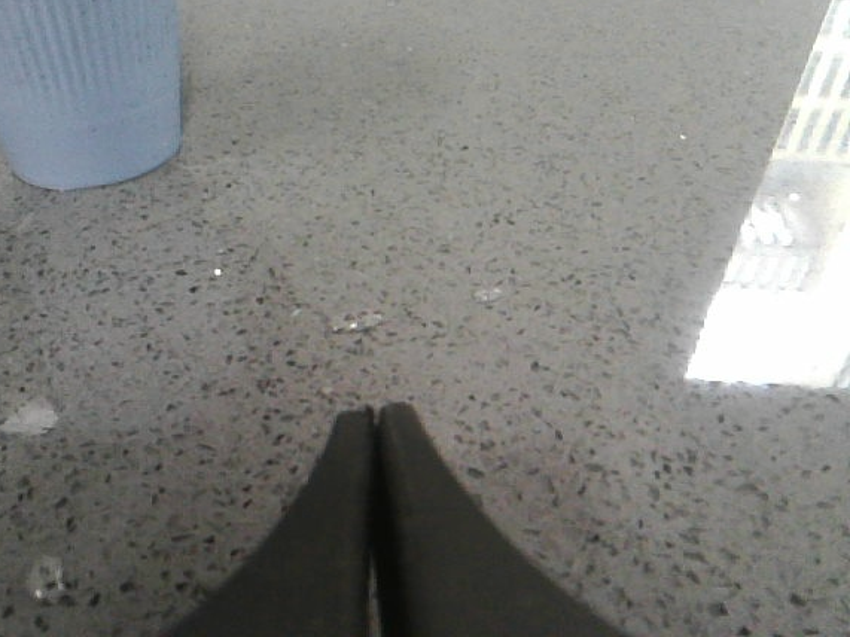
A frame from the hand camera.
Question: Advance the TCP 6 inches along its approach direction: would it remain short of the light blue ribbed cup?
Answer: no

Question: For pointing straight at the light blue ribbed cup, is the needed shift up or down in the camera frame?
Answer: up

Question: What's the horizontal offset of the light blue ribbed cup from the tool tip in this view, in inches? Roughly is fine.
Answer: 3 inches left

